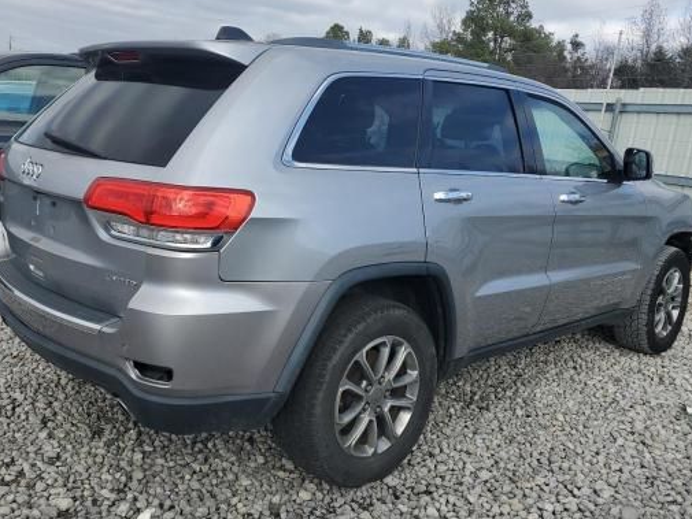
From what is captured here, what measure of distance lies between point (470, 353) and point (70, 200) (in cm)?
190

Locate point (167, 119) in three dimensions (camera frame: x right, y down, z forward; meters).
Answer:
(-0.65, -0.51, 2.32)

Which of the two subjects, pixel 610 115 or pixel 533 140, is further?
pixel 610 115

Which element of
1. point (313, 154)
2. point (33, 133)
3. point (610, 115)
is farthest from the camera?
point (610, 115)

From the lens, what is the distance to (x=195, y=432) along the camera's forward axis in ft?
7.46

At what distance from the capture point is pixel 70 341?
2.38 meters

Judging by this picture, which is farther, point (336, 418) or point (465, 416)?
point (465, 416)

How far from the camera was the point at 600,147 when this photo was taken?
12.8ft

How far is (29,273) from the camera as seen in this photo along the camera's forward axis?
8.70 feet

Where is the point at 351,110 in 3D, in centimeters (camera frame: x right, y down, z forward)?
(2, -60, 258)

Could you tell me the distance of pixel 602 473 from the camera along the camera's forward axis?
10.1 feet

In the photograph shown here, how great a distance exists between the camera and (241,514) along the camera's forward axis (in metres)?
2.53

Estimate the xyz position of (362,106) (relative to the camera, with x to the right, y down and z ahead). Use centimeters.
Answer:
(7, -63, 262)

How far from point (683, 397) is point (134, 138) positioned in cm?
351

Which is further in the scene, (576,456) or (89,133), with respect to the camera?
(576,456)

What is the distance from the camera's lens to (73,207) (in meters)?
2.35

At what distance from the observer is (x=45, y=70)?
4825mm

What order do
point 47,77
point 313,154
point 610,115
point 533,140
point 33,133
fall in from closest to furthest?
point 313,154 < point 33,133 < point 533,140 < point 47,77 < point 610,115

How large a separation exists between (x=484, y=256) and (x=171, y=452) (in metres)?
1.64

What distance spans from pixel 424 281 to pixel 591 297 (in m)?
1.53

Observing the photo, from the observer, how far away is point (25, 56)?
15.5 feet

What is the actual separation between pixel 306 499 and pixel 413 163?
145cm

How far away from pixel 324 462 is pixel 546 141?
2.08 meters
